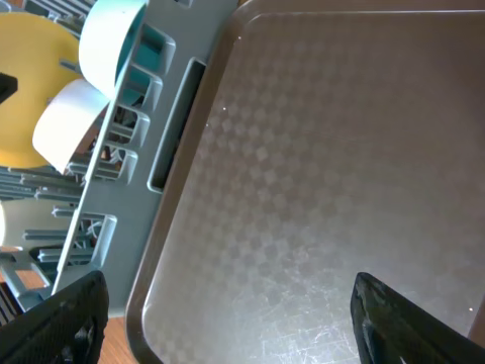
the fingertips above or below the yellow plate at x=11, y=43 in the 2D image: Below
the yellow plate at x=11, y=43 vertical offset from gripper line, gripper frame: Up: 6.0 cm
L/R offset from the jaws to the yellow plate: Left: 22.1 cm
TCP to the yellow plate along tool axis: 28.7 cm
